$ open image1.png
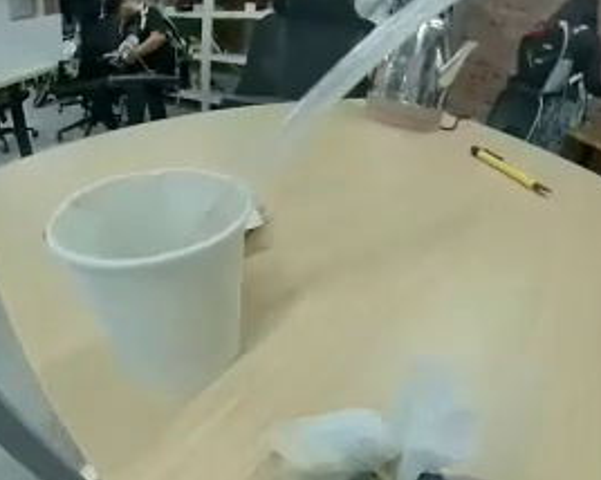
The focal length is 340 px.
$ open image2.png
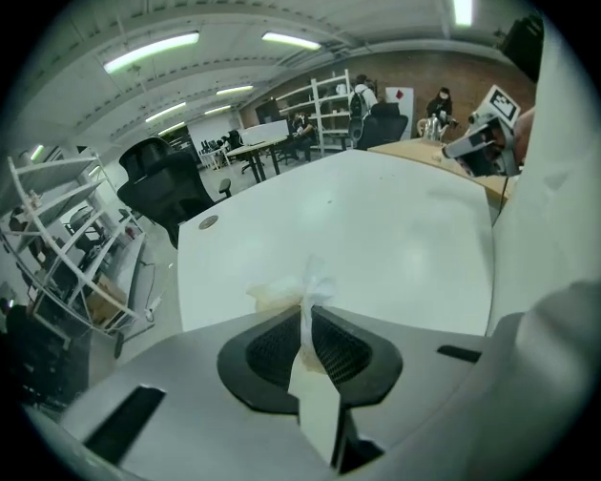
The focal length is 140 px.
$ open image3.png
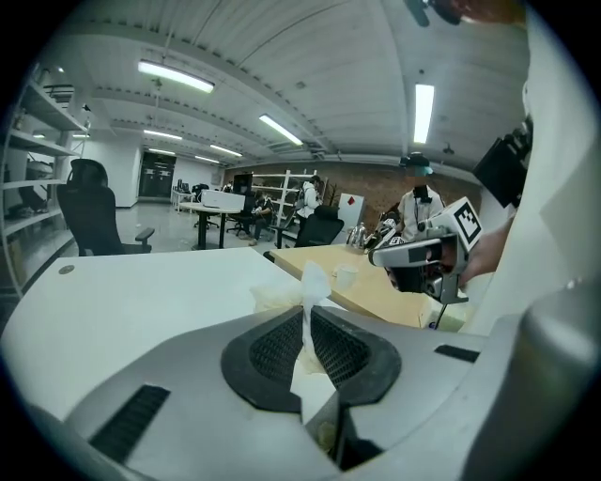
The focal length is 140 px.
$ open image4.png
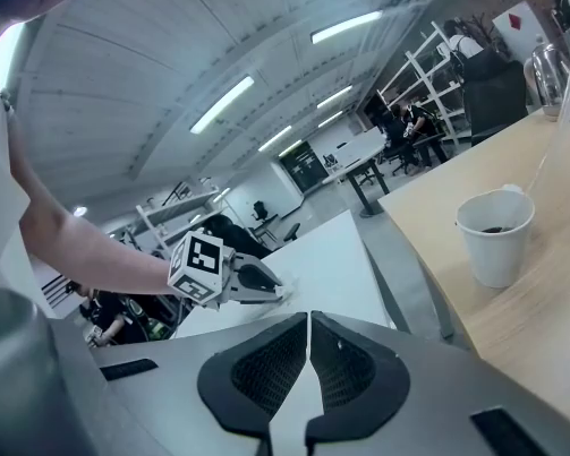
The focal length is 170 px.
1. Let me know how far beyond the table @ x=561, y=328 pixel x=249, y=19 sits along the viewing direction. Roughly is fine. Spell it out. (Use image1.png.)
Three hundred sixteen centimetres.
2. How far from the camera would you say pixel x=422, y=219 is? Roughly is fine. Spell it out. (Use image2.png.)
Twenty-one centimetres.
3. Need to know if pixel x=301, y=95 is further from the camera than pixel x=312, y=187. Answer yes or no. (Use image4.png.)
No.
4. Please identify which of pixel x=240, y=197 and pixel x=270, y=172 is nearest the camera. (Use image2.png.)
Pixel x=240, y=197.
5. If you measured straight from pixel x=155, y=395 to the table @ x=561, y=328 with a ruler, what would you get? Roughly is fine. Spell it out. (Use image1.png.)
Twenty-three centimetres.
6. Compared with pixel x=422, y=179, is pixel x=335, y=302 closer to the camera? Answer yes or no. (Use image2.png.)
Yes.
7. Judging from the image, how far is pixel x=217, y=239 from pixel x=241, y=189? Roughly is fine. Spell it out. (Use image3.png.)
One hundred ninety-seven centimetres.
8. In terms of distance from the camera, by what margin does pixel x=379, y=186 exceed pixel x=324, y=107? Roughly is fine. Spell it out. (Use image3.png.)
One hundred twelve centimetres.
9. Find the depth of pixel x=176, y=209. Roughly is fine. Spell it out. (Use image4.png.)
Two hundred sixty-three centimetres.
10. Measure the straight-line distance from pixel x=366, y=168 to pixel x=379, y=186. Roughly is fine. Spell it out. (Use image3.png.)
Sixty centimetres.
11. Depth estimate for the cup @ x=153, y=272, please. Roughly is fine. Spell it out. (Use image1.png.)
Ten centimetres.
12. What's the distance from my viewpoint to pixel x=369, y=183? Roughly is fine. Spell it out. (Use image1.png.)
Thirty-three centimetres.
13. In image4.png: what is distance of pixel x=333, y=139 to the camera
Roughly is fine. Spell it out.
Four hundred seventy-eight centimetres.
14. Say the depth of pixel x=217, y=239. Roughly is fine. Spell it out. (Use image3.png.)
Two hundred seventy-eight centimetres.
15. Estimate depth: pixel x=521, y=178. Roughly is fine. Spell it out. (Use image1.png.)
Forty-two centimetres.
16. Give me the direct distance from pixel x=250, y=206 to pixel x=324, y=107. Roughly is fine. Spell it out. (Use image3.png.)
Two hundred fifty-nine centimetres.
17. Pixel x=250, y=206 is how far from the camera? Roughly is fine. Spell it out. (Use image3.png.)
Three hundred eighteen centimetres.
